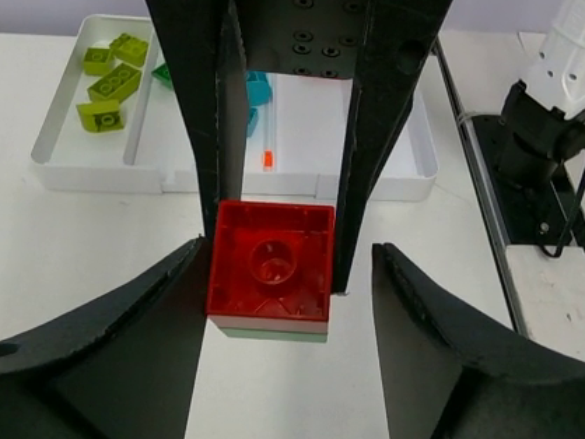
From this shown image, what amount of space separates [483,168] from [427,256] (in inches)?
6.01

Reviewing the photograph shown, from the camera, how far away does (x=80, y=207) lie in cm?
58.9

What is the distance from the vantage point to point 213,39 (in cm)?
13.7

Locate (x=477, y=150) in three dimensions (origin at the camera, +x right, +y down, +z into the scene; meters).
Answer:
(0.231, -0.086, 0.669)

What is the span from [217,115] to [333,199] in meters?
0.47

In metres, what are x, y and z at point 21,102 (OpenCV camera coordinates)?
(-0.333, -0.144, 0.675)

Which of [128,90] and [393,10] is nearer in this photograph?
[393,10]

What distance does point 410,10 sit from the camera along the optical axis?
4.94 inches

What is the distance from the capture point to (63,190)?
1.964 ft

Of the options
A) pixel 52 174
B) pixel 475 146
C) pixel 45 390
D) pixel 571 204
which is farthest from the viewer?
pixel 475 146

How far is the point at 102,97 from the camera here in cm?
65.6

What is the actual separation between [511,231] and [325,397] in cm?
27.9

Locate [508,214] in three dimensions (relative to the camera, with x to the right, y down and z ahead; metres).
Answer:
(0.244, -0.006, 0.610)

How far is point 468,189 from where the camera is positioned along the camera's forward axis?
643mm

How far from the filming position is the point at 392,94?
0.460 ft

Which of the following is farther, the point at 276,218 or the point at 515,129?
the point at 515,129

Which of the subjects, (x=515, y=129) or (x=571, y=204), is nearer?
(x=515, y=129)

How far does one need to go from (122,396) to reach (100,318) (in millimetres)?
16

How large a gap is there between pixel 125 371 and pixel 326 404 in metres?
0.43

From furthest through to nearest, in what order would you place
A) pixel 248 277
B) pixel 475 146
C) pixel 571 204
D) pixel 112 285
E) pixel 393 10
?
1. pixel 475 146
2. pixel 571 204
3. pixel 112 285
4. pixel 248 277
5. pixel 393 10

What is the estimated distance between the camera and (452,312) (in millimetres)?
96

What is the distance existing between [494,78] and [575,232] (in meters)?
0.26

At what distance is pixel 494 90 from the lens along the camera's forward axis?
0.74 m
